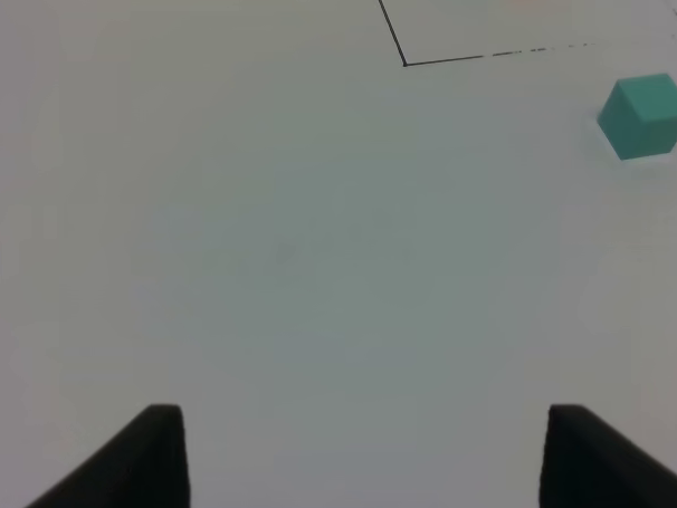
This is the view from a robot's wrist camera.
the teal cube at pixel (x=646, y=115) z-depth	18.1 in
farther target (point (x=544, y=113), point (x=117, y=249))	point (x=544, y=113)
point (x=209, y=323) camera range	15.4 in
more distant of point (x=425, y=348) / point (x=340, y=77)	point (x=340, y=77)
